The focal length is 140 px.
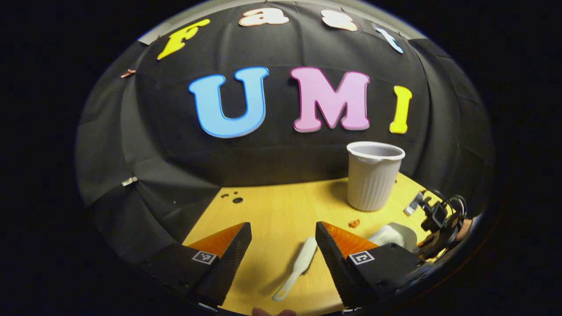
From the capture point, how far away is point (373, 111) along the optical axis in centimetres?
45.4

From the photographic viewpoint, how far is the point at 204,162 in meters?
0.534

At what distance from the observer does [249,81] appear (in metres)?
0.409

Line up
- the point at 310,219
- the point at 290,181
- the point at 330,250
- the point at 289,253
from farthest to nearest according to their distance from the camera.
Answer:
the point at 290,181 → the point at 310,219 → the point at 289,253 → the point at 330,250

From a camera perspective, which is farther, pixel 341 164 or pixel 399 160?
pixel 341 164

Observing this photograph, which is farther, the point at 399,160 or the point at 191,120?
the point at 191,120

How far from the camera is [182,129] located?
0.461 meters

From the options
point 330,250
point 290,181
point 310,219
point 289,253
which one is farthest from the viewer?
point 290,181

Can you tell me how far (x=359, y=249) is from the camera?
0.079 meters

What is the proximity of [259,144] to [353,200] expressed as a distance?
16.42 inches

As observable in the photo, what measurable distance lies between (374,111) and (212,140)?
2.196 feet

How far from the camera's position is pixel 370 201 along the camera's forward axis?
38.5 cm

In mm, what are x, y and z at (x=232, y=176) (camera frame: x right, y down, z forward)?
(-211, 78, 585)

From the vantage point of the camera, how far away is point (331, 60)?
37.8 centimetres

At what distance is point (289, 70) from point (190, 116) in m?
0.420

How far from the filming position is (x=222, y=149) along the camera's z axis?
1.684 ft

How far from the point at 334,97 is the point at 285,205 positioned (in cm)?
50.2

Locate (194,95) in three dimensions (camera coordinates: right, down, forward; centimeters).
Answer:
(-33.1, -28.4, 41.2)

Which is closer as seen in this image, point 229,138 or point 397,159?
point 397,159

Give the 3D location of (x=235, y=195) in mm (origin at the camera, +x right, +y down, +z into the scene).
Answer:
(-215, 187, 626)

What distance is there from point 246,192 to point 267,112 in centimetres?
42.4

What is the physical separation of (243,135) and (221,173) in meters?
0.223

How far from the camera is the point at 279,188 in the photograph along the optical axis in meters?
0.654
